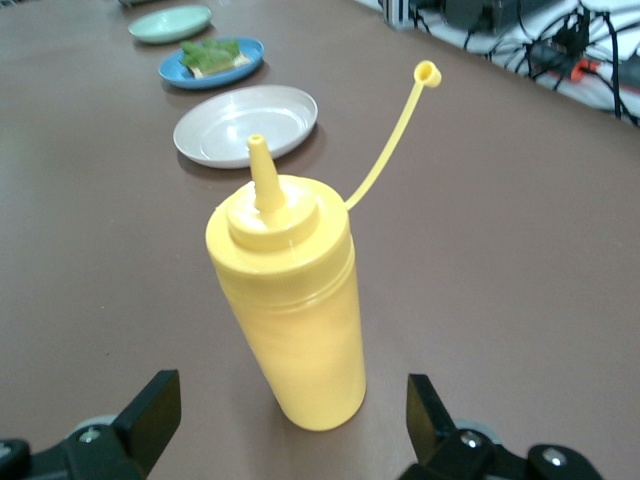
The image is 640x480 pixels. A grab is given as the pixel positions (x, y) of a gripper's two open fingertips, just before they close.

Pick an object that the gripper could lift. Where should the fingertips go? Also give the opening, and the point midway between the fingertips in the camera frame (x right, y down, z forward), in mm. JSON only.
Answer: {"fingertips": [[176, 210], [360, 173]], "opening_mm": 78, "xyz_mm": [-22, -21, 162]}

